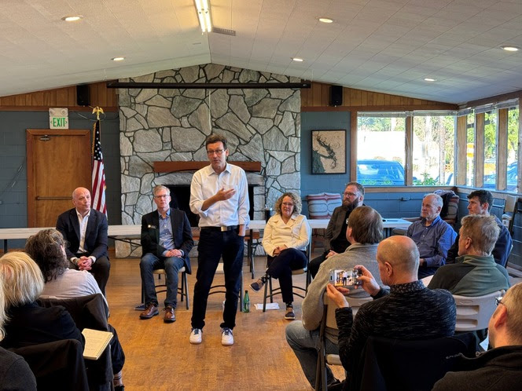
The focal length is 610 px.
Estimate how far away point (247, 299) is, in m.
5.684
